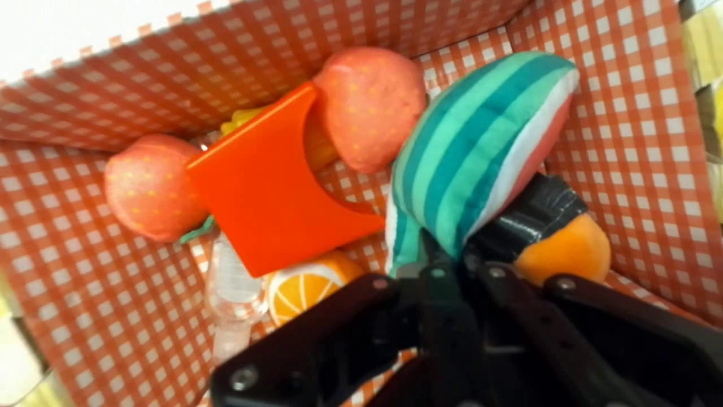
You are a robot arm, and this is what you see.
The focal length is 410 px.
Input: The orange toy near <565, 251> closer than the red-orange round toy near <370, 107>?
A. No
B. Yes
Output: B. Yes
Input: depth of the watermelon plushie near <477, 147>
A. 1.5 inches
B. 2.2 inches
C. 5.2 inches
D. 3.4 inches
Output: C. 5.2 inches
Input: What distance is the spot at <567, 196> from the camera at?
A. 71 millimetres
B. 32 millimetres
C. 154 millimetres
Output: C. 154 millimetres
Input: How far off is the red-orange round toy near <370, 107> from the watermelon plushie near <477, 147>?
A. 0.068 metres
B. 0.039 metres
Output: A. 0.068 metres
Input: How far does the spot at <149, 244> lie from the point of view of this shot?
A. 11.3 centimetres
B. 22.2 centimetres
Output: B. 22.2 centimetres
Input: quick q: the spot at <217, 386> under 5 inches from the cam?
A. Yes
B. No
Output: A. Yes
